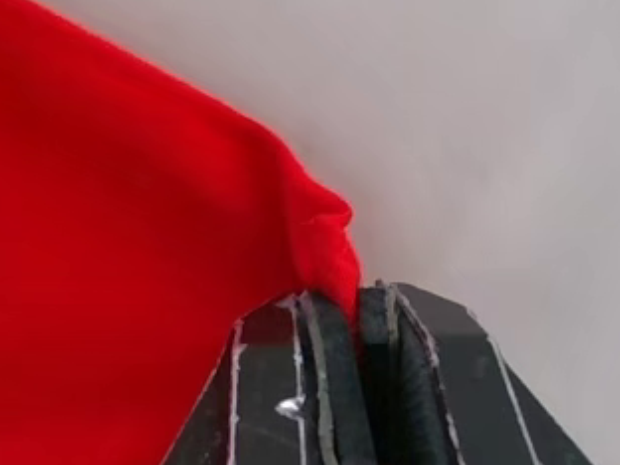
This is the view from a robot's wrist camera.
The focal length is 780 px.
[request] I want to know how far the spot at pixel x=446, y=269 is from the spot at pixel x=376, y=390. Answer in meters. Use a full sentence.
[reply] The direct distance between the spot at pixel x=446, y=269 and the spot at pixel x=376, y=390 works out to 0.028 metres.
[request] Tell me how far it is between the spot at pixel x=138, y=173 and the spot at pixel x=565, y=181. Answer in meters. Use a full sentence.
[reply] A straight line from the spot at pixel x=138, y=173 to the spot at pixel x=565, y=181 would be 0.058 metres long.
[request] Between the spot at pixel x=446, y=269 and the spot at pixel x=376, y=390, which is further from where the shot was taken? Use a full sentence.
[reply] Of the spot at pixel x=376, y=390 and the spot at pixel x=446, y=269, the more distant from the viewpoint is the spot at pixel x=446, y=269.
